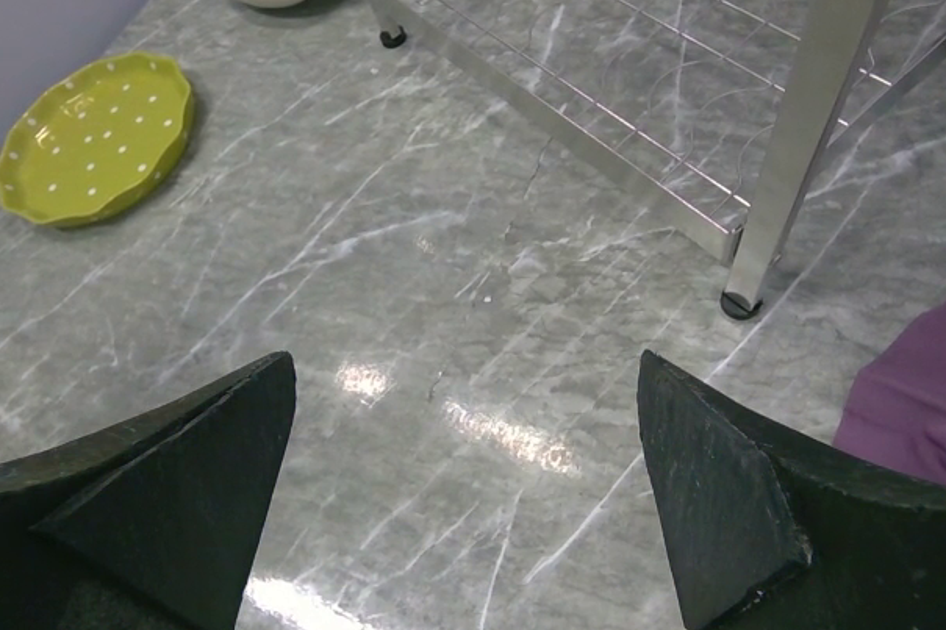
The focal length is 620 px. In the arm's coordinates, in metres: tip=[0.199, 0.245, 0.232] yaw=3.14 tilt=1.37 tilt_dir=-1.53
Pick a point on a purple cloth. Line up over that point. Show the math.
Purple cloth: pixel (907, 413)
Where the gripper would land: (573, 510)
Offset right in the image: about 0.177 m
Offset up in the image: about 0.040 m
Image right, in the arm's axes = (cos(yaw), sin(yaw)) = (cos(3.14), sin(3.14)) = (-1.000, 0.002)
Image up, in the arm's axes = (-sin(yaw), cos(yaw)) = (-0.002, -1.000)
Move = offset right * image right + offset up * image up = 0.177 * (-1.000, 0.002) + 0.040 * (-0.002, -1.000) = (-0.177, -0.040) m
Goal = tip + move = (0.199, 0.245) + (-0.177, -0.040) = (0.022, 0.205) m
Length of the move = sqrt((-0.177)^2 + (-0.040)^2) = 0.181 m
Lined up before the move (within 0.02 m)? 0.181 >= 0.02, so no
